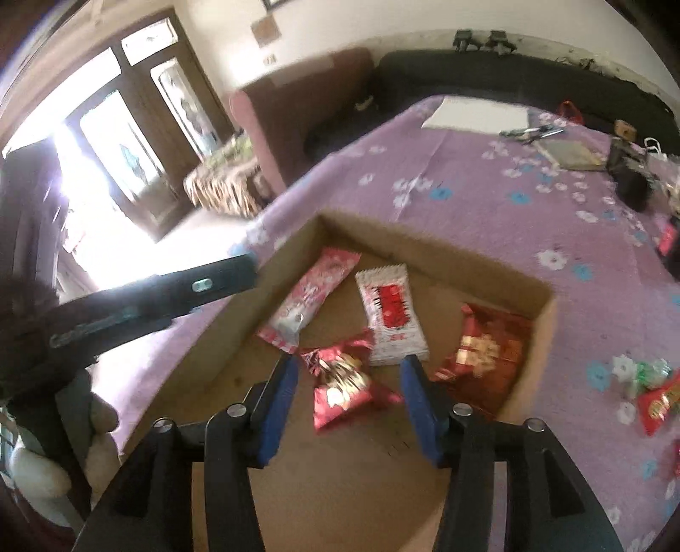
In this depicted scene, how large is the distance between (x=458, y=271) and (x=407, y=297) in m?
0.040

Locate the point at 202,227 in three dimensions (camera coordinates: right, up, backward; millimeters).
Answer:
(-1274, 580, -2026)

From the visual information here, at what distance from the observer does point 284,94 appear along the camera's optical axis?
94.6 cm

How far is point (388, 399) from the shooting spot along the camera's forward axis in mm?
133

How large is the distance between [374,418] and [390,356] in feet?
0.131

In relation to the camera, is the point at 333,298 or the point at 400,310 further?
the point at 333,298

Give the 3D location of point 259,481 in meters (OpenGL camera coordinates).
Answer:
(-0.058, -0.125, -0.133)

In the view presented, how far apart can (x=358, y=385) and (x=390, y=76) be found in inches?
63.30

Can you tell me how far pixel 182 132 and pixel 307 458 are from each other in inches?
124.80

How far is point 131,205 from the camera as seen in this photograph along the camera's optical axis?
1.944m

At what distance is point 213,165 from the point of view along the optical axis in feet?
6.087

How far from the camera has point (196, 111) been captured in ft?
6.713

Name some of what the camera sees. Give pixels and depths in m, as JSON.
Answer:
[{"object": "red label", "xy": [391, 314], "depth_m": 0.169}, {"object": "dark red foil packet", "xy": [344, 384], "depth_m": 0.139}, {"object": "cardboard box", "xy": [540, 297], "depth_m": 0.128}]

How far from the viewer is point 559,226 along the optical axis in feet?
0.606

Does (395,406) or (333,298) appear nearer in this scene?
(395,406)

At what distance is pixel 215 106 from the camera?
2186mm

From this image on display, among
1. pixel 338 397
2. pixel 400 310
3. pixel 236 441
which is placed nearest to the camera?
pixel 236 441

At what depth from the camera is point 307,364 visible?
0.161 m
